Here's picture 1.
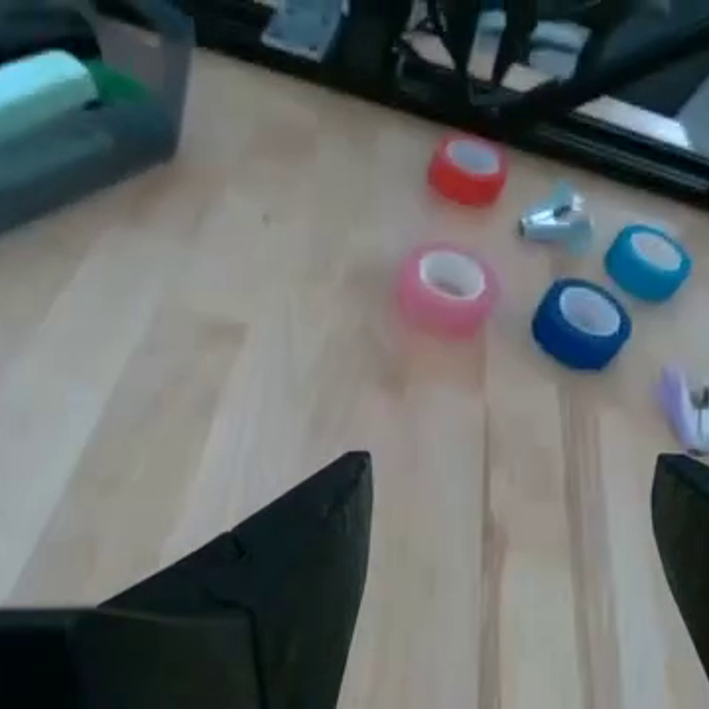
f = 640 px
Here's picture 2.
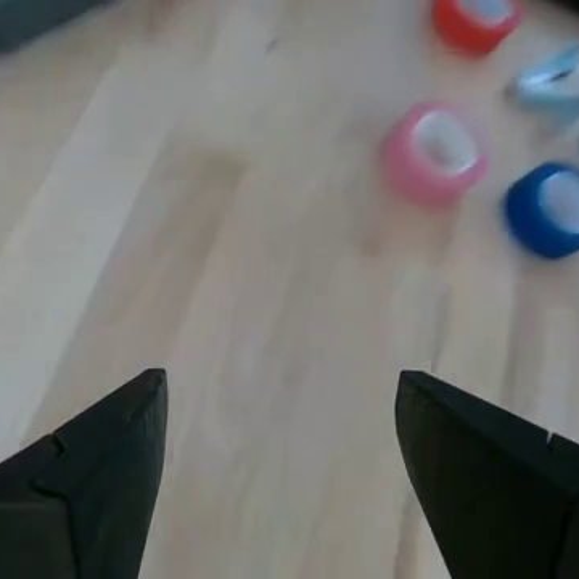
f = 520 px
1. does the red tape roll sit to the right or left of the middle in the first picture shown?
right
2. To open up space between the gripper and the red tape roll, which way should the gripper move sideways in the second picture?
left
